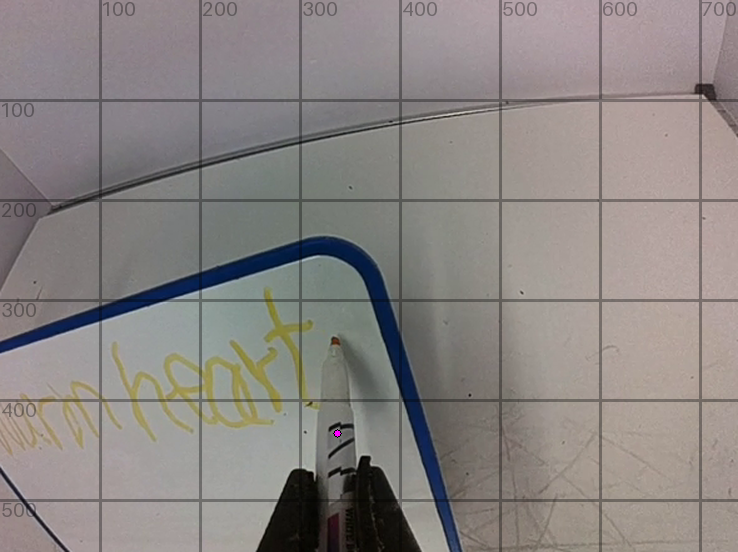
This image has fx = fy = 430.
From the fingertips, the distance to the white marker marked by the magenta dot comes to 1.3 cm.
